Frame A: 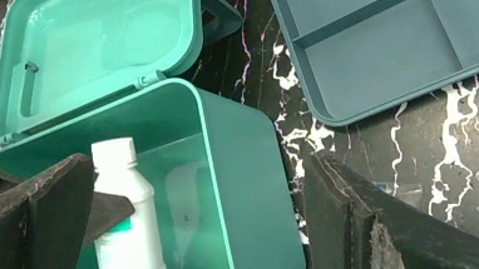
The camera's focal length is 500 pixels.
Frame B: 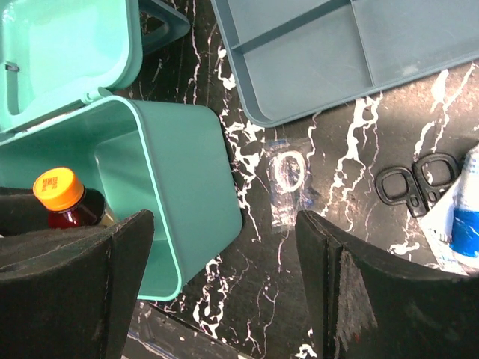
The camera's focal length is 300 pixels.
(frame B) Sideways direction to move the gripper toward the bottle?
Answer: Left.
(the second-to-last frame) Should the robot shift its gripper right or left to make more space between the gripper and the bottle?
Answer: Right.
